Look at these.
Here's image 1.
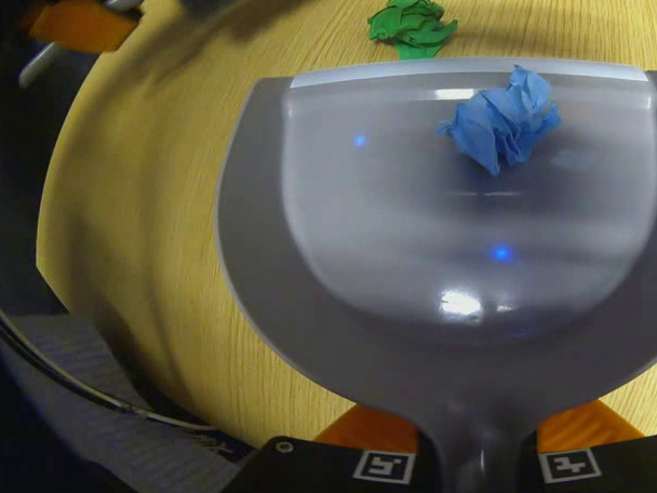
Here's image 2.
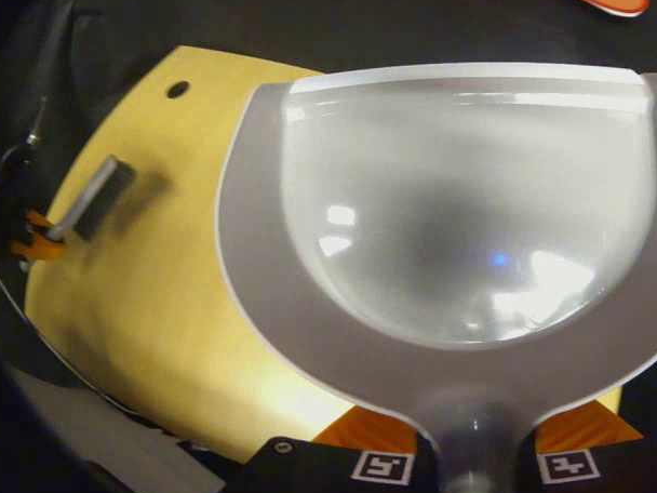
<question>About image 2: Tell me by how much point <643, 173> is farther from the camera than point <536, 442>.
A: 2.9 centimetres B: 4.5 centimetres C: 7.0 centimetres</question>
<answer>B: 4.5 centimetres</answer>
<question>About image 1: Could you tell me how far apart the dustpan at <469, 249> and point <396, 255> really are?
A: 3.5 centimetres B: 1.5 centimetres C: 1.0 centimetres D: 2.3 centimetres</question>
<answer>A: 3.5 centimetres</answer>
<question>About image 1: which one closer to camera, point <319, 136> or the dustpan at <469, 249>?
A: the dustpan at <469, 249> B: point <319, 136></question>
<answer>A: the dustpan at <469, 249></answer>
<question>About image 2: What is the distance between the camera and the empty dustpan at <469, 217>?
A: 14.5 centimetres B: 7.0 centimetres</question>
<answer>A: 14.5 centimetres</answer>
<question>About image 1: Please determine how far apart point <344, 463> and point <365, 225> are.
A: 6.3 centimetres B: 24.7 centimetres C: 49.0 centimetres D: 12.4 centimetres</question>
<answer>D: 12.4 centimetres</answer>
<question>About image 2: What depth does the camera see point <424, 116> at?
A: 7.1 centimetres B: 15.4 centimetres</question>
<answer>B: 15.4 centimetres</answer>
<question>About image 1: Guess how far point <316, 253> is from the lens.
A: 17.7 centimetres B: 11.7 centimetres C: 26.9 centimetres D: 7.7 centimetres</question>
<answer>A: 17.7 centimetres</answer>
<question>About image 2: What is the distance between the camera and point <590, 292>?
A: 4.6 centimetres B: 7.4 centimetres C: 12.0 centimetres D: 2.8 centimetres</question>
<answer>C: 12.0 centimetres</answer>
